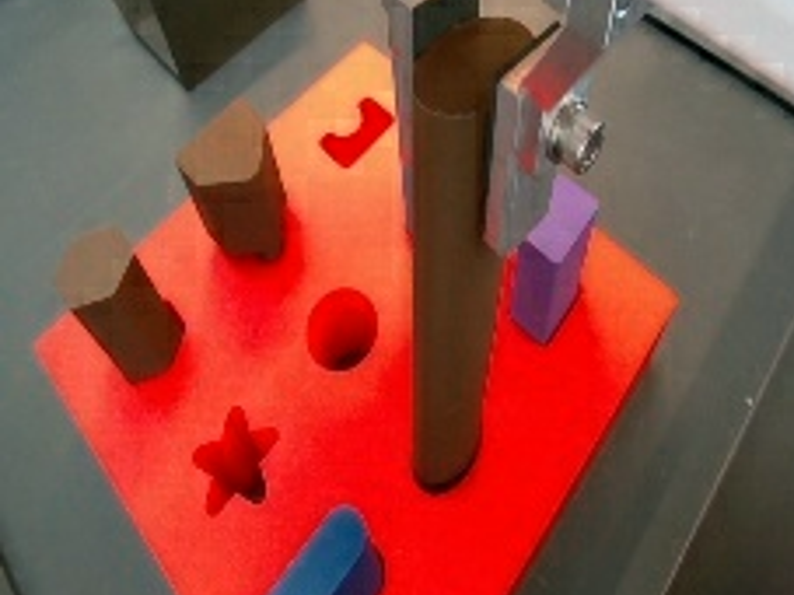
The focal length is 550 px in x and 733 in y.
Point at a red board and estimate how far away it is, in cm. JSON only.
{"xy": [456, 558], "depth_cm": 22.4}
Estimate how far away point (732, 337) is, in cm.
31.8
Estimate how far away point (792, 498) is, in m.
0.225
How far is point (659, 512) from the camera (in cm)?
27.7
